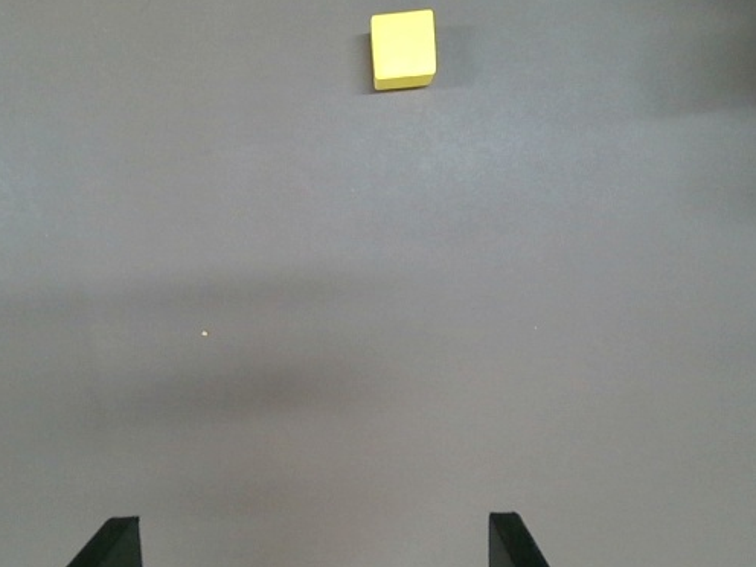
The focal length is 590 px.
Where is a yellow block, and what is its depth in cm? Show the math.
Location: (403, 37)
Edges: (372, 52), (434, 48)
Size in pixels = √((434 - 372)² + (52 - 48)²) = 62 px
Physical size ≈ 5.0 cm
Depth = focal length · physical size / size in pixels = 590 · 5.0 / 62 = 47.6 cm
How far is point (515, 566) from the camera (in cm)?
12.2
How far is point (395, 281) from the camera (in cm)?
54.6
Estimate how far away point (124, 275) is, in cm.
55.3
